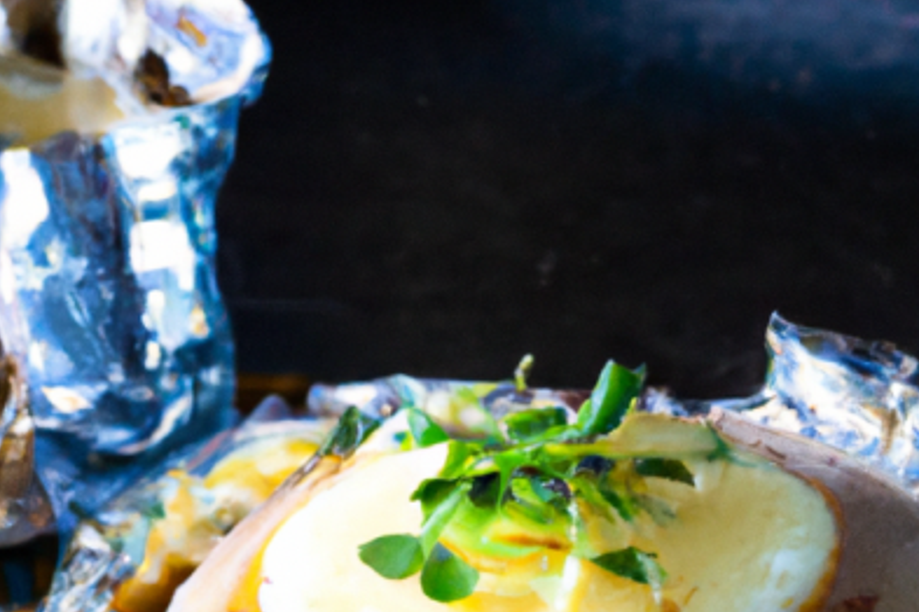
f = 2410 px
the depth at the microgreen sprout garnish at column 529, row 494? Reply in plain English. Its depth is about 251mm.
